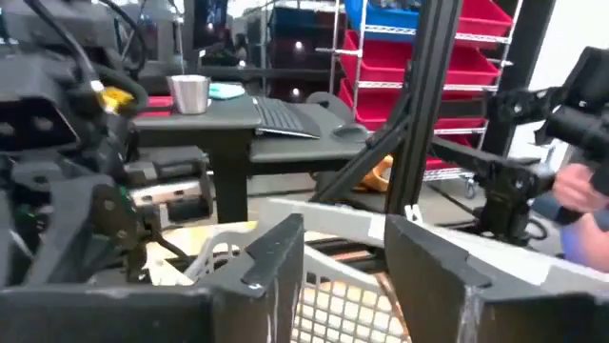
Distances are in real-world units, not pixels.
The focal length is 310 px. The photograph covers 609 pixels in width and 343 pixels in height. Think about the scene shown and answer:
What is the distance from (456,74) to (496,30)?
1.284 ft

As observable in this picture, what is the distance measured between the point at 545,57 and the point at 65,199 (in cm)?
289.5

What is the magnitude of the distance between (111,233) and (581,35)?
9.807 ft

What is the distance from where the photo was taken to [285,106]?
107.8cm

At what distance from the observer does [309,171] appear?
0.77 meters

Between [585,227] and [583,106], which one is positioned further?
[585,227]

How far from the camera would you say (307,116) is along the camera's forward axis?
1.01 m

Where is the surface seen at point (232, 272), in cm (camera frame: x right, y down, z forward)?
(-1.6, 2.0, 6.4)

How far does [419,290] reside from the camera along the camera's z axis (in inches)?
3.05

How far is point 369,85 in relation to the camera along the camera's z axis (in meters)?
1.95

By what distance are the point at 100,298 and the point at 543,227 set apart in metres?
0.66

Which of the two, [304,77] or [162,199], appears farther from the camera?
[304,77]

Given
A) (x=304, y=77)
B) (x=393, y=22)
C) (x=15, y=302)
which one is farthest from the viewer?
(x=304, y=77)

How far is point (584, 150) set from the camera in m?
0.40

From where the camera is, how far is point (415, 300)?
8.0 centimetres

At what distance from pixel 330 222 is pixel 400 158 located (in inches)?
8.34

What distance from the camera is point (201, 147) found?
2.193ft

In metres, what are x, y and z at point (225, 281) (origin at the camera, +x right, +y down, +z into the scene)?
(-0.016, 0.021, 0.060)

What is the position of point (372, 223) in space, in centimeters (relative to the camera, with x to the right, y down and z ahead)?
(4.3, 3.2, 20.0)

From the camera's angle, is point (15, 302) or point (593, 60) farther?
point (593, 60)

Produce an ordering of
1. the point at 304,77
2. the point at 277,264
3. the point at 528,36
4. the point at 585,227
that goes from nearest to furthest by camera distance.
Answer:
the point at 277,264 → the point at 585,227 → the point at 528,36 → the point at 304,77

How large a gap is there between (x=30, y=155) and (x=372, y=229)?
21.2 cm

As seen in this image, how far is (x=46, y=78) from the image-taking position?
17.0cm
